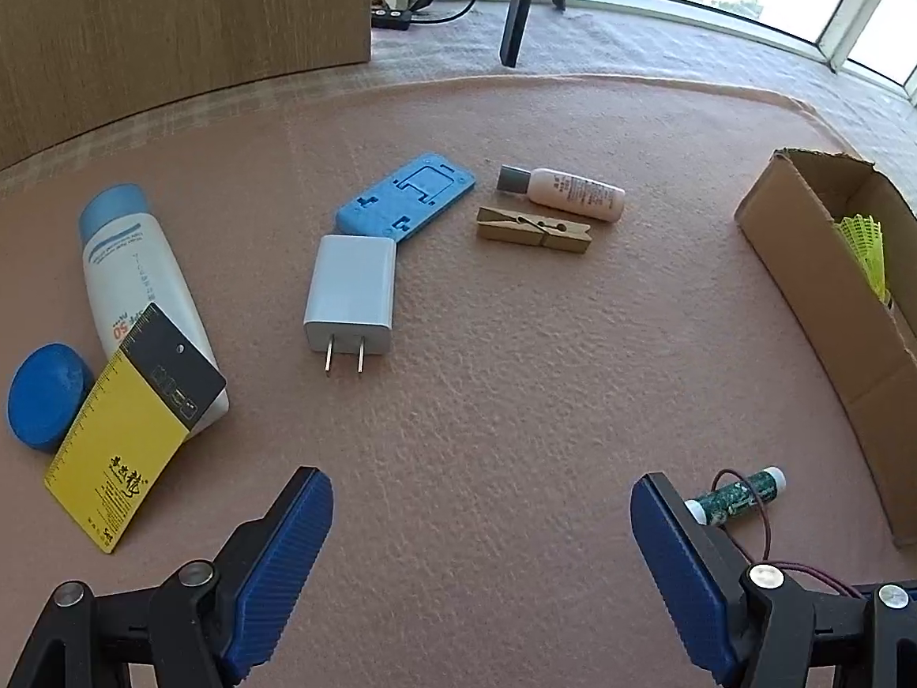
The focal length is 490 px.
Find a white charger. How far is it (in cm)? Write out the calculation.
Position in the image: (354, 270)
Edge pixels: (307, 302), (392, 308)
Size in pixels = √((392 - 307)² + (308 - 302)²) = 85 px
Real size ≈ 3.5 cm
Distance = focal length × real size / size in pixels = 490 × 3.5 / 85 = 20.2 cm
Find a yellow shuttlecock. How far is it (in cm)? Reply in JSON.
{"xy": [863, 234], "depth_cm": 24.9}
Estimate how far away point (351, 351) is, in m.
0.199
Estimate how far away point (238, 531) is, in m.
0.083
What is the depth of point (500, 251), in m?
0.245
